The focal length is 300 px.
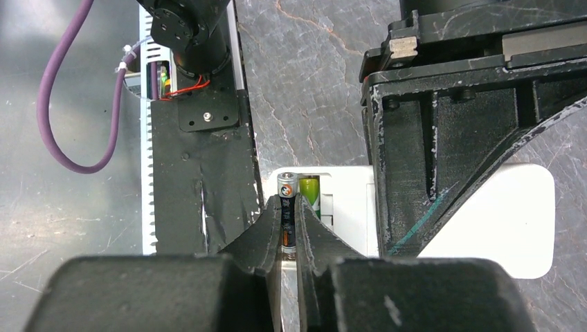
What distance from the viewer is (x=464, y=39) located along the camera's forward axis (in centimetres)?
10.9

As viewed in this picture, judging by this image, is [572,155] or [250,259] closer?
[250,259]

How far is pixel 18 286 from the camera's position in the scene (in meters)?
0.300

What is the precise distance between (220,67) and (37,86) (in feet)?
0.763

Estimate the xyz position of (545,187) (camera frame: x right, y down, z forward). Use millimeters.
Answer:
(113, 9, 132)

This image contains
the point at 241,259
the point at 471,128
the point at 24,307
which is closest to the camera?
the point at 241,259

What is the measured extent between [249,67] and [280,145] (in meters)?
0.116

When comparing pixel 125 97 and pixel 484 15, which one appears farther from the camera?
pixel 125 97

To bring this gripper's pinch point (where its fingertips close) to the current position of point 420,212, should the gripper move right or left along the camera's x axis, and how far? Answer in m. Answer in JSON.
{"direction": "right", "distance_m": 0.059}

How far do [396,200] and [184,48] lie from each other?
10.03 inches

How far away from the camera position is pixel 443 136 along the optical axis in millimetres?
129

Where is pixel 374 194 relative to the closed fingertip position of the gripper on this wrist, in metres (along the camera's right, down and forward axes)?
(0.042, -0.004, -0.002)

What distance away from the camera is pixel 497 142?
127 mm

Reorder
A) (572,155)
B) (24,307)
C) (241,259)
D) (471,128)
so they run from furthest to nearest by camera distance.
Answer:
(572,155) → (24,307) → (471,128) → (241,259)

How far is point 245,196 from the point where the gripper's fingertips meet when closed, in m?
0.191

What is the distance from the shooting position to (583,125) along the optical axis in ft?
1.198

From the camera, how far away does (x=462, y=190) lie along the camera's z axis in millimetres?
131

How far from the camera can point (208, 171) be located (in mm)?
339

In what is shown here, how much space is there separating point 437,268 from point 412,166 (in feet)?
0.353

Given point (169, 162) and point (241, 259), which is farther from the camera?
point (169, 162)

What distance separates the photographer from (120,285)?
0.032 metres

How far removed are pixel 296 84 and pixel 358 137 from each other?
0.340ft

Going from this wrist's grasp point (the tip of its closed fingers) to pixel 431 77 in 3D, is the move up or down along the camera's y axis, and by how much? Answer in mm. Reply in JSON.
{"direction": "up", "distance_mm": 51}

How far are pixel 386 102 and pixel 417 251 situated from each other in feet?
0.228

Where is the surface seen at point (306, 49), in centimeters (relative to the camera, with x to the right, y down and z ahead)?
(2.0, -15.4, 39.4)

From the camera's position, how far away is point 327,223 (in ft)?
0.503

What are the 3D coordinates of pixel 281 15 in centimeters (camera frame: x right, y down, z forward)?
(-1.5, -20.8, 41.0)
